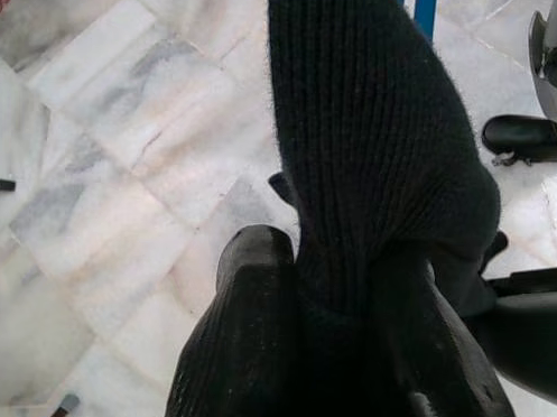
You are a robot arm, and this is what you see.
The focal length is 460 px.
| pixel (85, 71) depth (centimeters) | 95.2 |
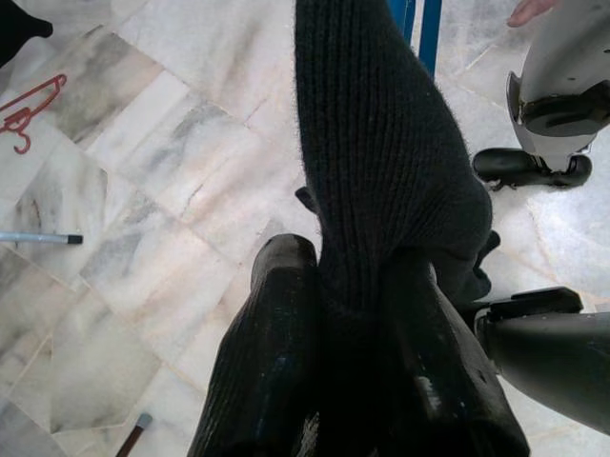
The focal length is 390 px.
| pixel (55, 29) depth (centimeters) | 110.0 |
